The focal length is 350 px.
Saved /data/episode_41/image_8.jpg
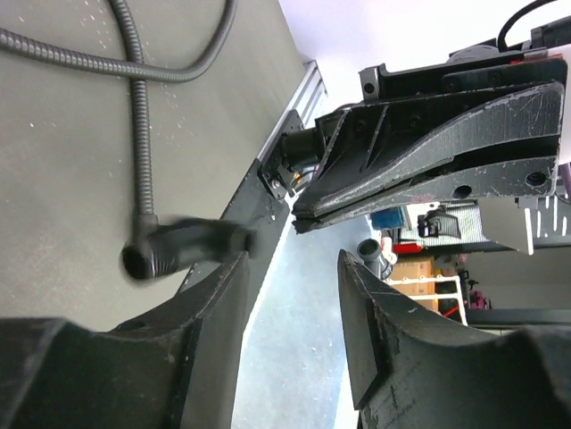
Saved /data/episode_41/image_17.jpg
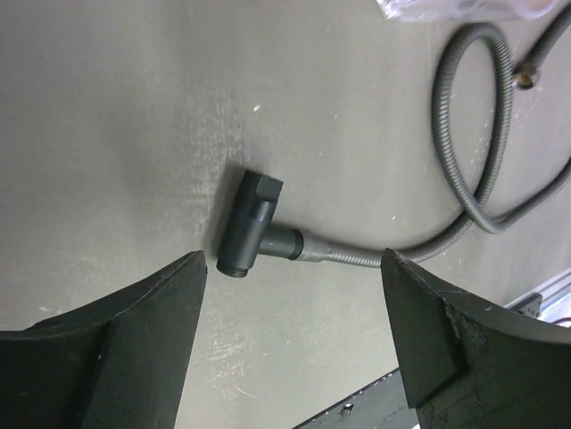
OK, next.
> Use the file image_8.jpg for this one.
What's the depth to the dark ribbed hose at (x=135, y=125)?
Around 32.7 cm
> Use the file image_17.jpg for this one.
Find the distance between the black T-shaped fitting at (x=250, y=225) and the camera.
Around 20.6 cm
